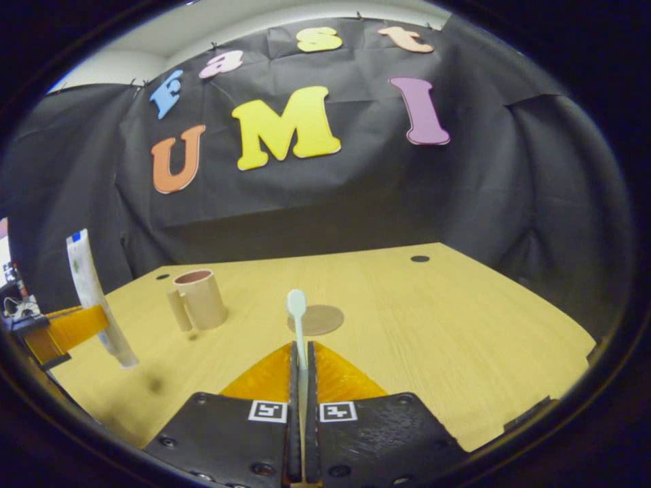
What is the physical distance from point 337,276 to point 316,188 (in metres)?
0.307

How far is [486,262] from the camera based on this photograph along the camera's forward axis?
0.615 metres

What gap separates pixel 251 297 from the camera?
0.412 meters

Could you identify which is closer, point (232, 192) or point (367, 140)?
point (367, 140)

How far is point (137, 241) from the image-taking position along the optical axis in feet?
2.456

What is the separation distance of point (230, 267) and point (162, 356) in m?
0.474

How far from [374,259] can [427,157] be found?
1.273ft

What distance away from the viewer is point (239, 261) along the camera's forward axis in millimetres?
711

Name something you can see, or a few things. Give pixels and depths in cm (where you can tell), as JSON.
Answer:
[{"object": "beige cup", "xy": [200, 308], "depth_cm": 27.0}, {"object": "tube", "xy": [94, 298]}, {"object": "slim white toothbrush", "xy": [297, 319]}]

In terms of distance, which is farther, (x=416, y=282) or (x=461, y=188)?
(x=461, y=188)

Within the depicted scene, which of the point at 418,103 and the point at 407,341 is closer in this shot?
the point at 407,341

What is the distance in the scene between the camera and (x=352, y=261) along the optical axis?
58.8 cm

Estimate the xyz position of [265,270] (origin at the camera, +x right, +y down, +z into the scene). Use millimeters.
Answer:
(-167, 83, 588)

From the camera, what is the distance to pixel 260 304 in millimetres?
374

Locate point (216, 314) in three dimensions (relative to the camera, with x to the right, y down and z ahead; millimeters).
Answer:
(-168, 125, 292)

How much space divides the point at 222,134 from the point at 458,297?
2.892 feet

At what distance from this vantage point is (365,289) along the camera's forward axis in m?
0.401

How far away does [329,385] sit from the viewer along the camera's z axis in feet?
0.282
